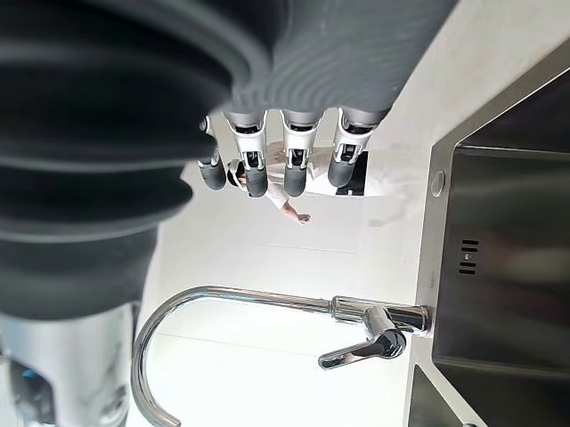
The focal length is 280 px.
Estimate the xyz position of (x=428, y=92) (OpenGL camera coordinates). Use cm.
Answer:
(26.9, 22.9, -48.2)

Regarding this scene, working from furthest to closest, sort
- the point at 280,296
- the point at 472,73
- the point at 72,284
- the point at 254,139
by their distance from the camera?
the point at 280,296 > the point at 472,73 > the point at 254,139 > the point at 72,284

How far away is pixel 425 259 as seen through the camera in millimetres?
416

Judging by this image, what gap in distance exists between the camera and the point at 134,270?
0.069 meters

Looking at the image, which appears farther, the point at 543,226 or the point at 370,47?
the point at 543,226

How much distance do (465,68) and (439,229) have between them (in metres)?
0.206

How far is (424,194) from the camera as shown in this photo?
0.453m

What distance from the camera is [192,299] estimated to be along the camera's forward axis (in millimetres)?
440

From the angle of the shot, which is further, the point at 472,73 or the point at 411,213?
the point at 411,213

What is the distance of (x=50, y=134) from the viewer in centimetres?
4.6

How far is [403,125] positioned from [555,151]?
0.311m

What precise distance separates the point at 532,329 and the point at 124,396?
0.457m

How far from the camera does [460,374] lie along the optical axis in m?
0.342

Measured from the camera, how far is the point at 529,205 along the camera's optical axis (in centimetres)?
34.8

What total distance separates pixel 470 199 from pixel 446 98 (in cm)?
15.6

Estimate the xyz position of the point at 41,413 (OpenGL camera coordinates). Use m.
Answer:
(-0.058, -0.047, -0.069)

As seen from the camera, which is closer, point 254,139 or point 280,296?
point 254,139

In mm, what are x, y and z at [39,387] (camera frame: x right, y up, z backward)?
(-57, -40, -68)

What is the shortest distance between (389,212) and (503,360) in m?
0.353

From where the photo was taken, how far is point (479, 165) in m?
0.353

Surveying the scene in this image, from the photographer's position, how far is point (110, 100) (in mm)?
49

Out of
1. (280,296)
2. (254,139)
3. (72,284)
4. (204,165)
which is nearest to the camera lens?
(72,284)

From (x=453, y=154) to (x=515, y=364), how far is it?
0.275 metres
